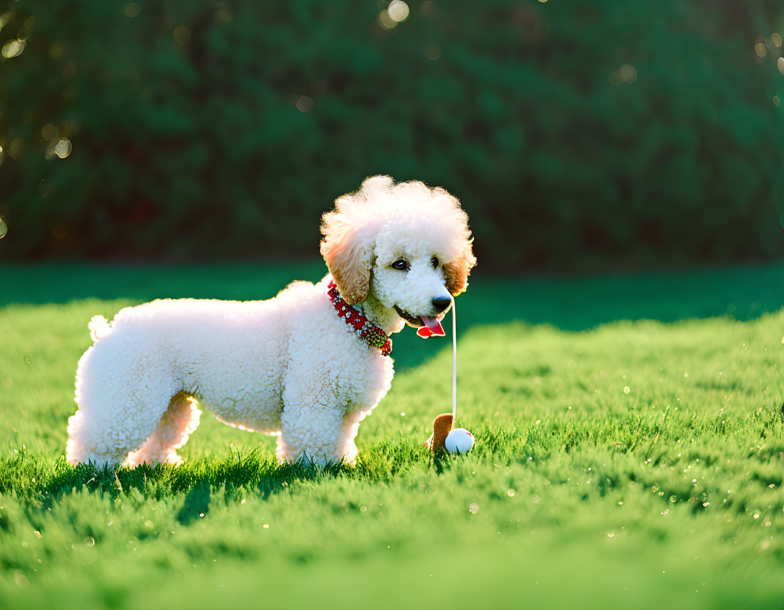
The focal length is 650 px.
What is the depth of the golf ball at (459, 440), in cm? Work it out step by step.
Endpoints: (445, 440), (474, 440)
Real size: about 14.8 cm
Apparent size = 474 - 445 = 29 px
Distance = focal length * real size / apparent size = 650 * 14.8 / 29 = 331.7 cm
